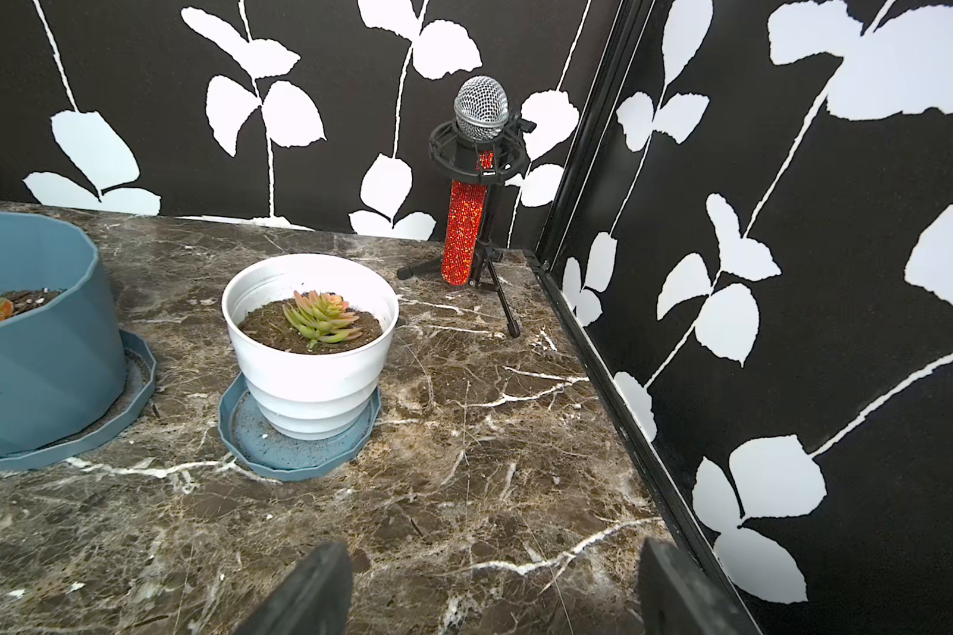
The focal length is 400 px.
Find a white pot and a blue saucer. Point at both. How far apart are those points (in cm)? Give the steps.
White pot: pixel (310, 391), depth: about 30.3 cm
Blue saucer: pixel (287, 458), depth: about 34.7 cm
Offset across the image: about 7.3 cm
Depth offset = 34.7 - 30.3 = 4.4 cm
Distance = sqrt(offset across the image^2 + depth offset^2) = sqrt(7.3^2 + 4.4^2) = 8.5 cm
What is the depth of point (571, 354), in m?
0.551
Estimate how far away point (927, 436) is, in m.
0.288
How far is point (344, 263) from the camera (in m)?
0.372
